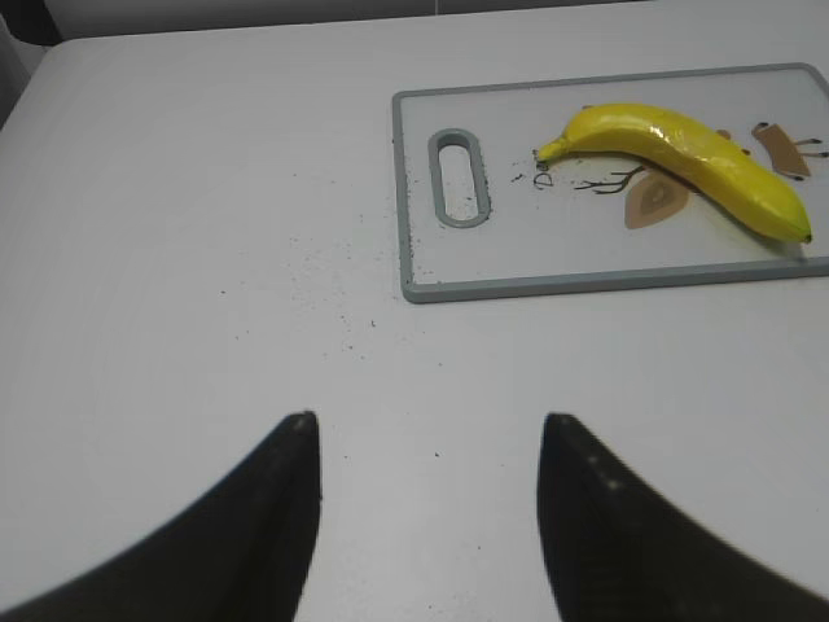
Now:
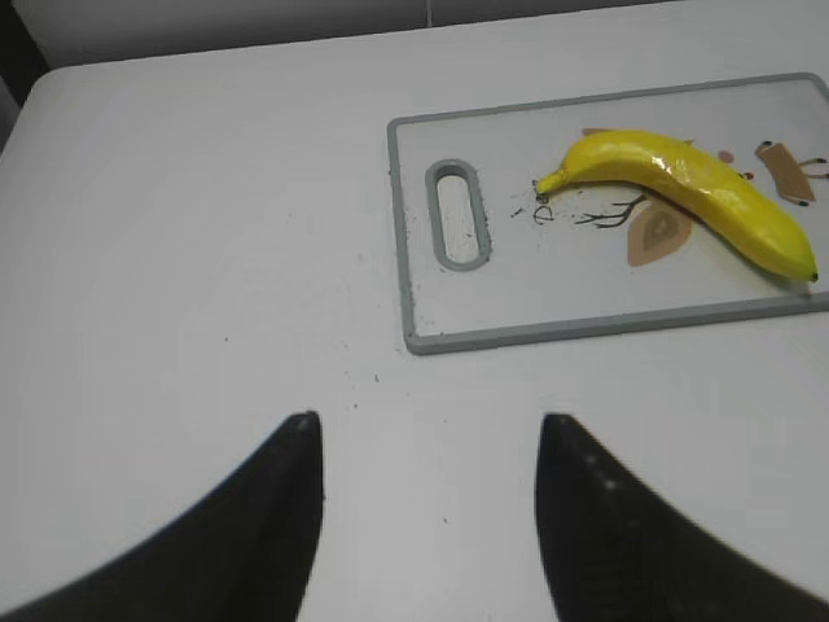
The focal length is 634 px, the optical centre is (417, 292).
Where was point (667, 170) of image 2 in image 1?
[665, 139]
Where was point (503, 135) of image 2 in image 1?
[505, 110]
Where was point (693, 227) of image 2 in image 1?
[690, 195]
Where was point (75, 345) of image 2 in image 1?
[70, 286]
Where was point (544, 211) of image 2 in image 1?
[544, 178]
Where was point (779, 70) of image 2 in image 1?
[774, 61]
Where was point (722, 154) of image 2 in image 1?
[719, 132]
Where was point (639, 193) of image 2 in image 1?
[637, 164]
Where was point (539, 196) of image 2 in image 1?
[539, 163]
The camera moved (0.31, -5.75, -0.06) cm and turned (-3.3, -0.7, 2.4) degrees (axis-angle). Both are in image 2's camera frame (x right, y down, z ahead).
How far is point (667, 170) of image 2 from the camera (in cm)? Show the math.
Same point in image 1: (665, 139)
Lens distortion: small
Without the rotation = (665, 139) rotated by (3.3, 0.7, -2.4) degrees = (671, 88)
Shift in y = 88 − 170 = -82 px
Pixels from centre = 88 − 292 = -204 px
Depth = (focal length × move down − pixels from centre × move ahead) / shift = (634 × (-5.75) − (-204) × (-0.06)) / (-82) = (-3645.5 − 12.24) / (-82) = -3657.74 / (-82) = 44.6 cm
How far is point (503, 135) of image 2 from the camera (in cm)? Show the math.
Same point in image 1: (505, 110)
Lens distortion: small
Without the rotation = (505, 110) rotated by (3.3, 0.7, -2.4) degrees = (506, 66)
Shift in y = 66 − 135 = -69 px
Pixels from centre = 66 − 292 = -226 px
Depth = (focal length × move down − pixels from centre × move ahead) / shift = (634 × (-5.75) − (-226) × (-0.06)) / (-69) = (-3645.5 − 13.56) / (-69) = -3659.06 / (-69) = 53.0 cm
